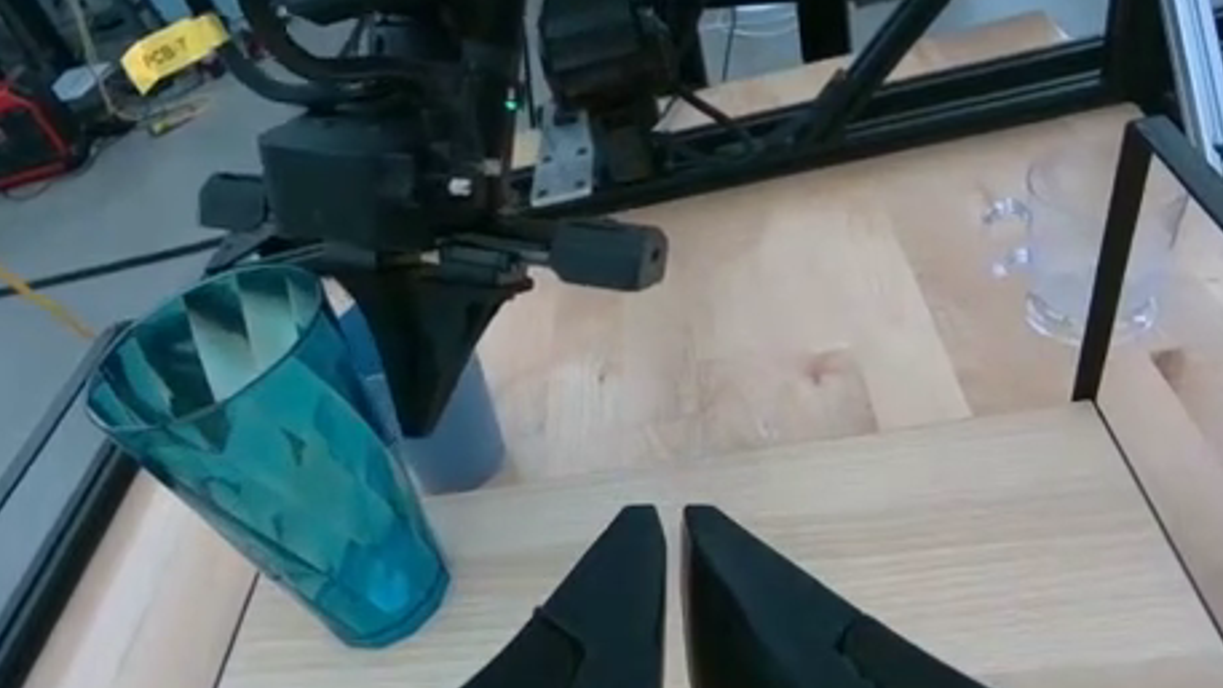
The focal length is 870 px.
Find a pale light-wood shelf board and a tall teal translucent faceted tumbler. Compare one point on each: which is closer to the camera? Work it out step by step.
Pale light-wood shelf board: at (905, 576), depth ≈ 34.3 cm
Tall teal translucent faceted tumbler: at (279, 456), depth ≈ 29.9 cm
Depths: 29.9 < 34.3
Closer to the camera: tall teal translucent faceted tumbler
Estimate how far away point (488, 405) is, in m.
0.494
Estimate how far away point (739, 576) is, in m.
0.083
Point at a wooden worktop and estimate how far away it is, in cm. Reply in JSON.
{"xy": [804, 311], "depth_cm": 54.1}
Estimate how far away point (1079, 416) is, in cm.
37.5
